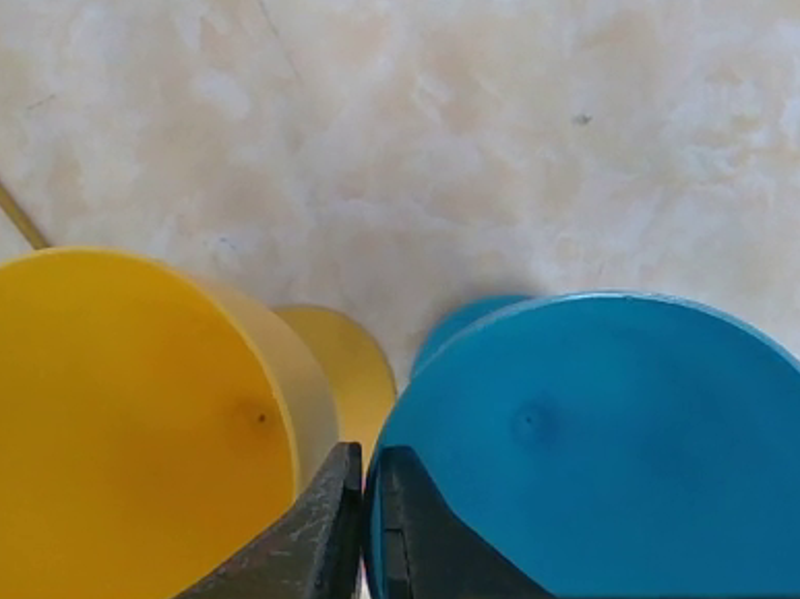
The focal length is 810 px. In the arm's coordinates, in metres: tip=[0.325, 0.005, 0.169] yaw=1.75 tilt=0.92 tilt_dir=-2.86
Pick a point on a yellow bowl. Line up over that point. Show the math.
Yellow bowl: at (98, 418)
Going straight down, the gripper lands at: (431, 421)
Error right in the picture ≈ -0.068 m
Error up in the picture ≈ 0.005 m
Picture right, in the arm's axes = (cos(yaw), sin(yaw)) = (cos(1.75), sin(1.75)) = (-0.178, 0.984)
Picture up, in the arm's axes = (-sin(yaw), cos(yaw)) = (-0.984, -0.178)
Move = error right × picture right + error up × picture up = -0.068 × (-0.178, 0.984) + 0.005 × (-0.984, -0.178) = (0.007, -0.068) m
Target = tip + move = (0.325, 0.005) + (0.007, -0.068) = (0.332, -0.063) m
Distance to move = √(0.007² + (-0.068)²) = 0.068 m
Lined up to begin with (within 0.02 m)? 0.068 ≥ 0.02, so no
